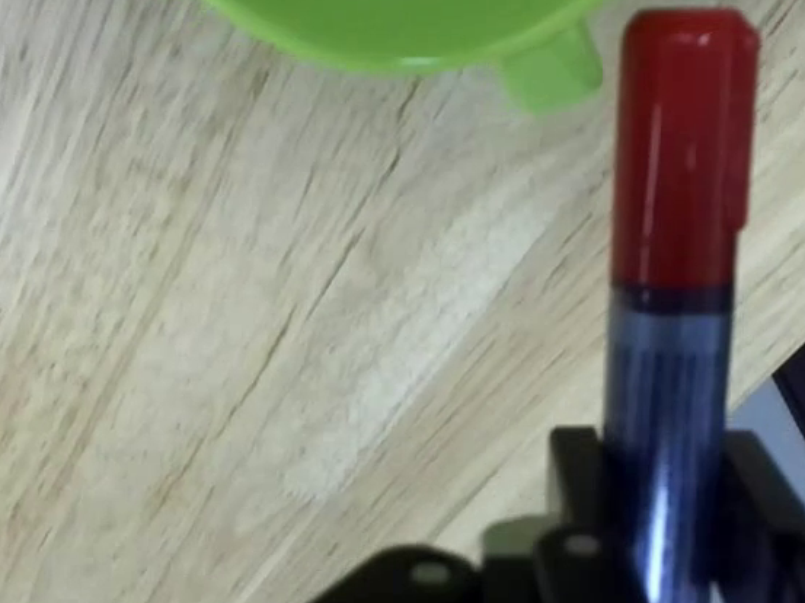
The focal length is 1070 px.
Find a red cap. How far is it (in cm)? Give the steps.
Position in the image: (692, 48)
Opposite edges: (675, 287), (692, 9)
Span in the image = sqrt((692 - 675)^2 + (287 - 9)^2) = 279 px
Actual span ≈ 3.7 cm
Depth = focal length * actual span / span in the image = 1070 * 3.7 / 279 = 14.2 cm
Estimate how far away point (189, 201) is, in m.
0.293
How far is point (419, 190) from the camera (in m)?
0.304
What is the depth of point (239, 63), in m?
0.265
